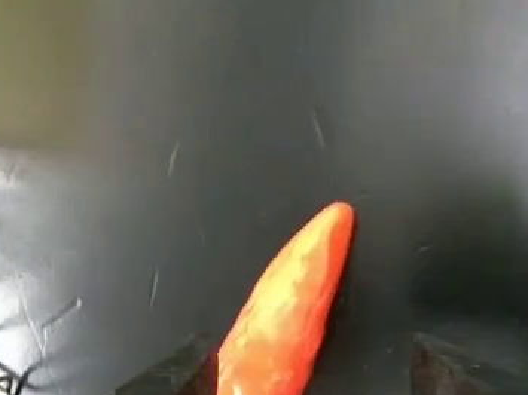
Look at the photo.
Relative to my fingertips, how far to the side is the carrot?

left: 9 millimetres

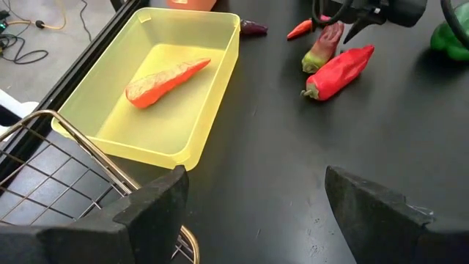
Relative to my fingertips, how far to the side is the carrot at pixel <145, 90>?
A) right: 147 millimetres
B) left: 147 millimetres

B)

